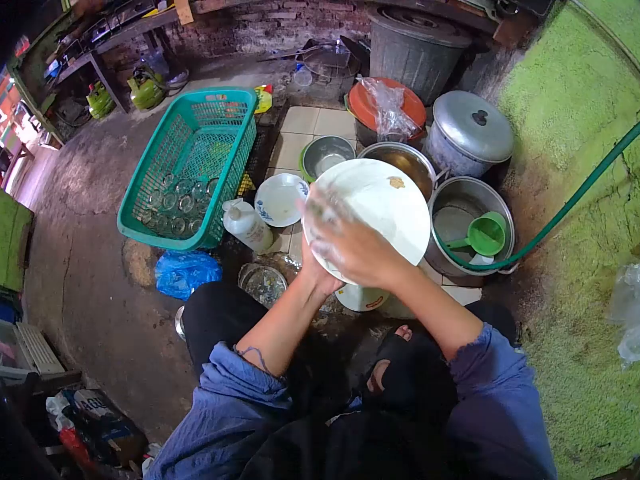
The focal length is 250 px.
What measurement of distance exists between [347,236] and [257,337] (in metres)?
0.196

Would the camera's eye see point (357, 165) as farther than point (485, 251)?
No

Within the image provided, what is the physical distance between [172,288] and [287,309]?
24.56 inches

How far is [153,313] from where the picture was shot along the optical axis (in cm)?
76.5

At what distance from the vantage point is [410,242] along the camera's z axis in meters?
0.382

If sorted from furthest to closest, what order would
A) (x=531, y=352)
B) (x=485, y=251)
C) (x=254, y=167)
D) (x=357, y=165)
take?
(x=254, y=167), (x=485, y=251), (x=531, y=352), (x=357, y=165)

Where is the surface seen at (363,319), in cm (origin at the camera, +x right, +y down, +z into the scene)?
(14.7, 27.4, 81.1)

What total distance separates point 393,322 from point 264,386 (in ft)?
1.940

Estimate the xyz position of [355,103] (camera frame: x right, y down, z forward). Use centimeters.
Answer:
(12.2, -50.9, 81.4)

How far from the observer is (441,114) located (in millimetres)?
656

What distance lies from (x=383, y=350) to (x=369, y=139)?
2.590 ft

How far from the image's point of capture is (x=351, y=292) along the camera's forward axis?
2.692 ft

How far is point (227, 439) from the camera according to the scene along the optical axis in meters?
0.169

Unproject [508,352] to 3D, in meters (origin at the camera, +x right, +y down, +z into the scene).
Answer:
(0.256, 0.160, 0.240)

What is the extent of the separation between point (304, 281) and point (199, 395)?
0.232 meters

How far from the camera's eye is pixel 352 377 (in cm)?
65.8

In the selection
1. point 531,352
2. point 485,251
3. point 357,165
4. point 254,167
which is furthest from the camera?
point 254,167

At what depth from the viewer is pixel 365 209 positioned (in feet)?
1.344

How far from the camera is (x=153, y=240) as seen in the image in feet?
2.014

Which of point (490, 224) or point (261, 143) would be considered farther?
point (261, 143)

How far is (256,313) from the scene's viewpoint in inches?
15.10

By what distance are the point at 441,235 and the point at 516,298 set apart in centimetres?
37.3
